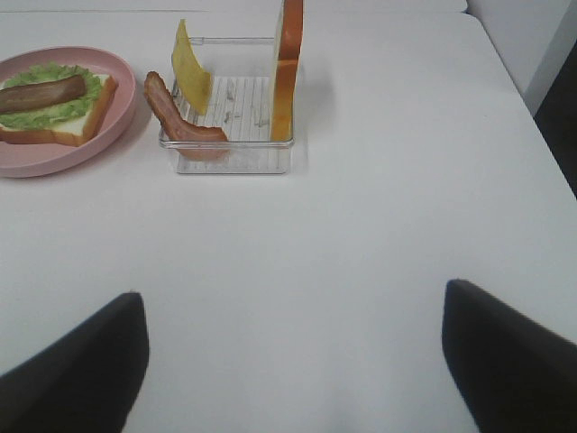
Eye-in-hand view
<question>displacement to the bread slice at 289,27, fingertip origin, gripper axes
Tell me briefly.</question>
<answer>Looks like 0.008 m to the right, 0.072 m up and 0.335 m forward.</answer>
